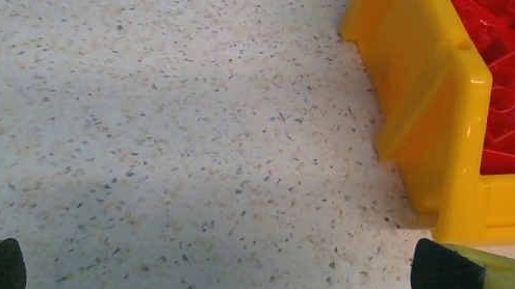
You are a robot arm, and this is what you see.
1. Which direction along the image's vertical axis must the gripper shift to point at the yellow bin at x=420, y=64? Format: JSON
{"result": "up"}
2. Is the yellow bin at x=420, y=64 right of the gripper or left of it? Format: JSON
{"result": "right"}
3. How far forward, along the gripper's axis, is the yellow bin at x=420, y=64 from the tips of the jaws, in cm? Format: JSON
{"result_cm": 10.6}
